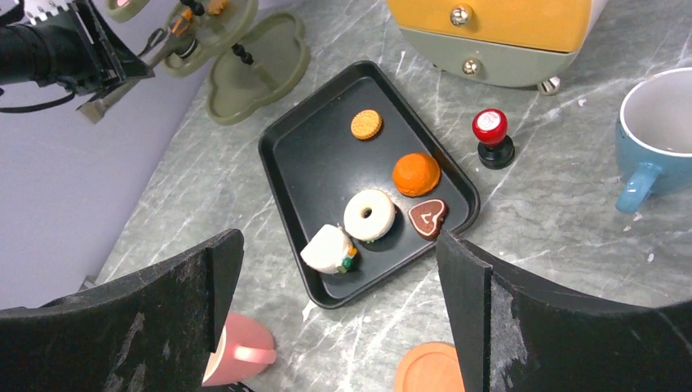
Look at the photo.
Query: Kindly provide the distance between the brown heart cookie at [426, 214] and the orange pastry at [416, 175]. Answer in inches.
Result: 2.0 inches.
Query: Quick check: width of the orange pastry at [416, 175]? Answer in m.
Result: 0.061 metres.
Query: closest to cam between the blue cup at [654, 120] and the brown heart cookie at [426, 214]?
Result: The blue cup.
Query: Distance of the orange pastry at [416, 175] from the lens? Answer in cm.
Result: 44.6 centimetres.
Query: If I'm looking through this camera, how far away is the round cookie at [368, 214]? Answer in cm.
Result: 46.4 centimetres.
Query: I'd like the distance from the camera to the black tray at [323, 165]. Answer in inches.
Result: 21.7 inches.
